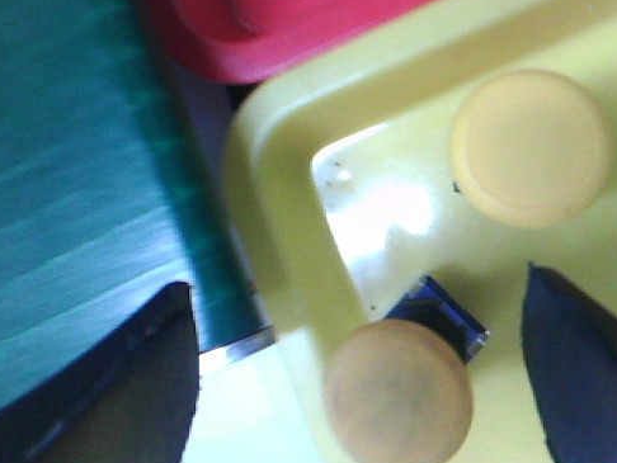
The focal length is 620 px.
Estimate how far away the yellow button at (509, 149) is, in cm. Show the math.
Real span ~ 3.7 cm
Endpoints: (451, 149), (610, 149)
Apparent span = 610 - 451 = 159 px
Distance = focal length * real span / apparent span = 620 * 3.7 / 159 = 14.4 cm
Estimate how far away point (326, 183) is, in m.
0.240
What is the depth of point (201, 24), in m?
0.227
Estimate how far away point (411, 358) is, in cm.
15.6
